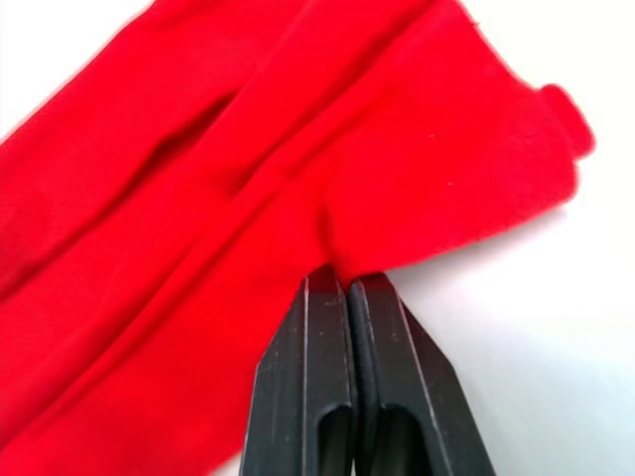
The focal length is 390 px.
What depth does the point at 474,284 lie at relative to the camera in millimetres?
90

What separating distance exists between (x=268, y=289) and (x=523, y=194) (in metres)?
0.062

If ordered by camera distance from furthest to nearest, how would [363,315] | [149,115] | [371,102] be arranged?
[149,115] → [371,102] → [363,315]

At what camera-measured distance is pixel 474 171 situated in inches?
3.27

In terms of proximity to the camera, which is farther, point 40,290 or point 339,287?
point 40,290

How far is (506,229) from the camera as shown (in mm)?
82

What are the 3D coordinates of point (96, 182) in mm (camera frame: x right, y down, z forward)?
(-78, -18, 136)

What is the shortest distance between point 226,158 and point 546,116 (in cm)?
7.9

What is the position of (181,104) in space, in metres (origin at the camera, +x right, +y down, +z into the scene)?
(-0.045, -0.043, 0.128)

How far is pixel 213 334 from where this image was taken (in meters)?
0.103

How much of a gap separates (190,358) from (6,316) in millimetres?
77

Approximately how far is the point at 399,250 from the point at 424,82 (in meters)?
0.043

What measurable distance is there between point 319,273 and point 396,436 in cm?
3.4

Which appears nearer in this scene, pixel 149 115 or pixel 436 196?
pixel 436 196

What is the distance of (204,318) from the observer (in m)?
0.104

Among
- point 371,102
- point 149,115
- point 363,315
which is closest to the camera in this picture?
point 363,315

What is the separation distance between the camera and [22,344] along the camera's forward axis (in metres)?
0.125

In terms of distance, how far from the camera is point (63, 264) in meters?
0.132

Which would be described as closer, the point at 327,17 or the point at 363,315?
the point at 363,315

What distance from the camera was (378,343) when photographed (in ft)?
0.210

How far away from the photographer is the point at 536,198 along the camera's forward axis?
7.9 cm

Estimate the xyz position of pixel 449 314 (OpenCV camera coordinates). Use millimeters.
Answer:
(31, 19, 91)

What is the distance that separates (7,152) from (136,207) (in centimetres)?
7.0
